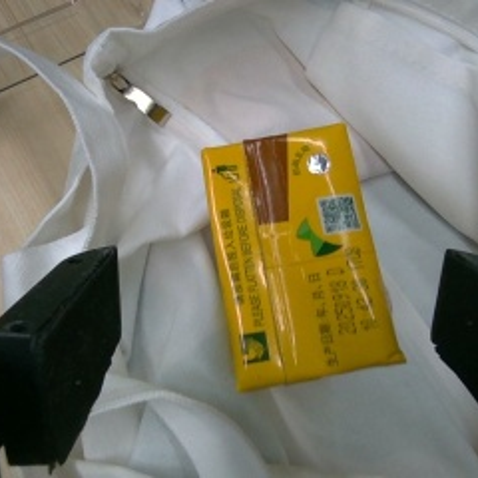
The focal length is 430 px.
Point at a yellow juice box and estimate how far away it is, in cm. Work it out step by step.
Pixel: (295, 249)
Opposite edges: (278, 136), (321, 376)
Size in the image = √((321 − 278)² + (376 − 136)²) = 244 px
Actual size ≈ 6.1 cm
Depth = focal length × actual size ÷ size in the image = 430 × 6.1 ÷ 244 = 10.8 cm
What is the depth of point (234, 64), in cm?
22.9
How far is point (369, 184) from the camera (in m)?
0.233
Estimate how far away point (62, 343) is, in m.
0.070
